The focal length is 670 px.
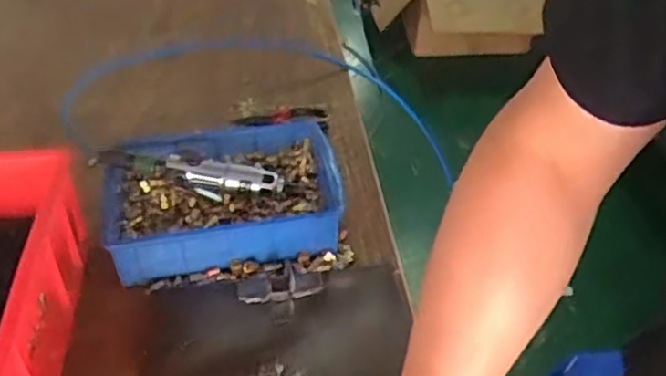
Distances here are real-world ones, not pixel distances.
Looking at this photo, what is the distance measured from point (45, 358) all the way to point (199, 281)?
192 millimetres

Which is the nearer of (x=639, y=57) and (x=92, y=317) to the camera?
(x=639, y=57)

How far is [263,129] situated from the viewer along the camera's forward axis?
3.141ft

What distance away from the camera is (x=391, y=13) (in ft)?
8.848

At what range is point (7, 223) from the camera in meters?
0.860

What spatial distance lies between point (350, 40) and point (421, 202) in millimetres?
780

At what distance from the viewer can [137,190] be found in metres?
0.911

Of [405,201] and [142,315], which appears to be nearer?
[142,315]

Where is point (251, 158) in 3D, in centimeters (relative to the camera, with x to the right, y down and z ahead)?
(-11.6, -4.2, 95.9)

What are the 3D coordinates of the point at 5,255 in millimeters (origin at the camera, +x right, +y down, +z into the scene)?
(-387, 80, 796)

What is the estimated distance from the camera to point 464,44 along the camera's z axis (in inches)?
103.84

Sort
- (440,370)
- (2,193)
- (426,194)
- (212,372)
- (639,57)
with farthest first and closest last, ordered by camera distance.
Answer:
(426,194)
(2,193)
(212,372)
(440,370)
(639,57)

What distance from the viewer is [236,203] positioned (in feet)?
2.945

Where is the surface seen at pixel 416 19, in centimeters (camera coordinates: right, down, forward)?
(34.1, -68.7, 274.7)

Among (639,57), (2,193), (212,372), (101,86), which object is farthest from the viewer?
(101,86)

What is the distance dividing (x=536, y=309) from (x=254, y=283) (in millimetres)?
440

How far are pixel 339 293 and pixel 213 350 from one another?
163 millimetres

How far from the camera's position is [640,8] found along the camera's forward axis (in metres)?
0.318

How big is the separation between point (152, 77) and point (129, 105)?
0.060m

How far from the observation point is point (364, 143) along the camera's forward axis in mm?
1130

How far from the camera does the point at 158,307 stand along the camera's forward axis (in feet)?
2.643

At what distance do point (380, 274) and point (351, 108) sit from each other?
0.428 meters

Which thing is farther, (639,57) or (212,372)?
(212,372)
